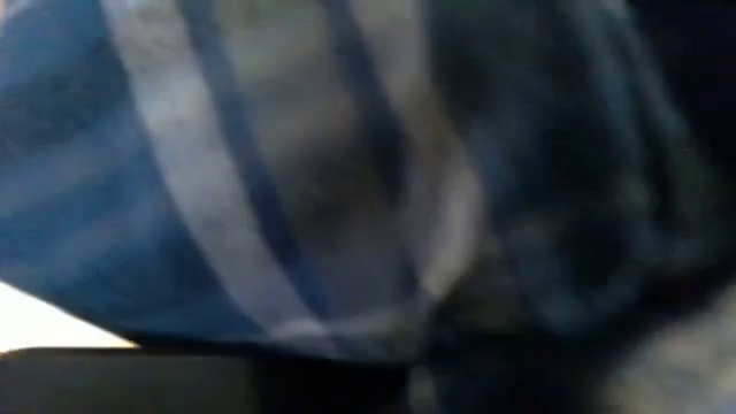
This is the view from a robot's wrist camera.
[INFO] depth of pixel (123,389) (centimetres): 3.6
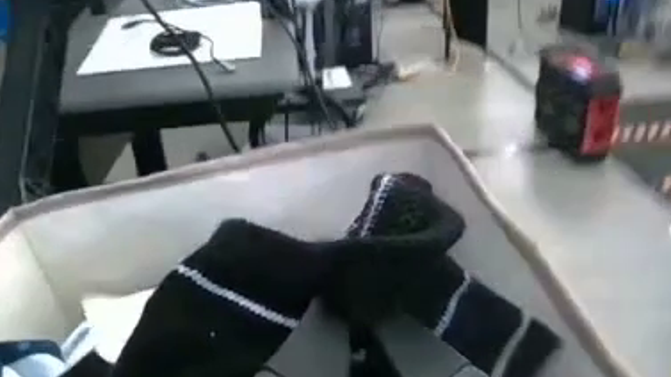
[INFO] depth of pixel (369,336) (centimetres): 8.6
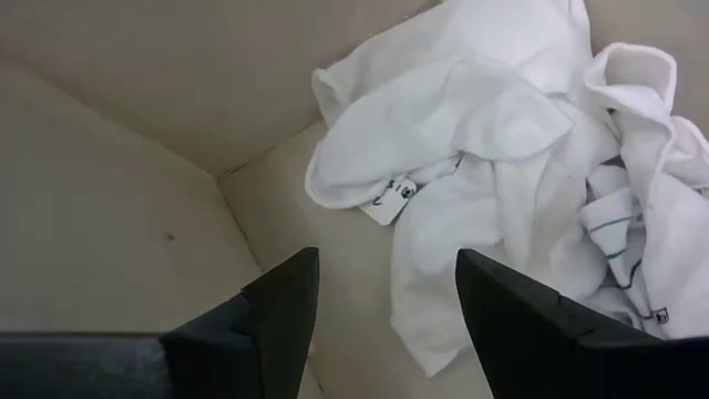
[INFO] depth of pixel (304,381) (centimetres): 23.3
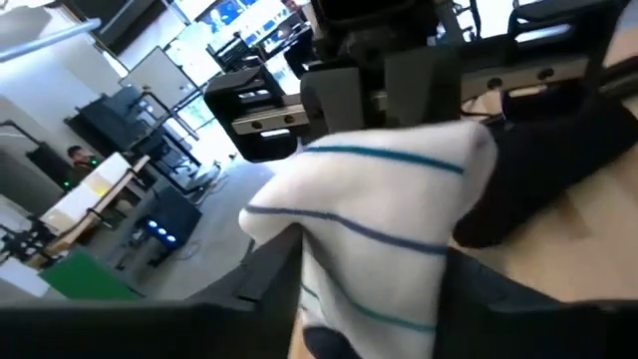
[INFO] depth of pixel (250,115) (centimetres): 18.6
